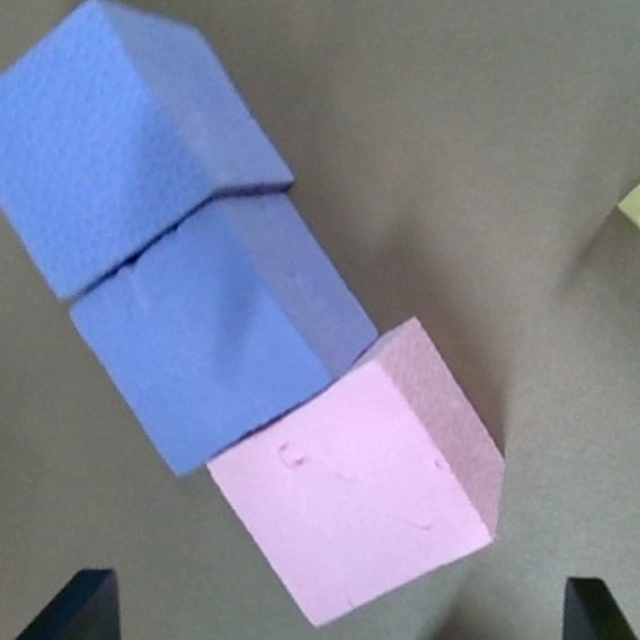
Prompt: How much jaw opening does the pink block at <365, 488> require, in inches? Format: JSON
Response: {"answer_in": 3.1}

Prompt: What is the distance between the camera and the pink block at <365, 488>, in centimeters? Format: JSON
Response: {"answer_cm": 21.1}

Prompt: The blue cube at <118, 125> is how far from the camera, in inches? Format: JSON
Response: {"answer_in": 7.9}

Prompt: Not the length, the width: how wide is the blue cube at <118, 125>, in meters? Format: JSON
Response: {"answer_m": 0.083}

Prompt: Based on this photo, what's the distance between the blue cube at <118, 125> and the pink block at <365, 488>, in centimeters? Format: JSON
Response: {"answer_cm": 11.9}

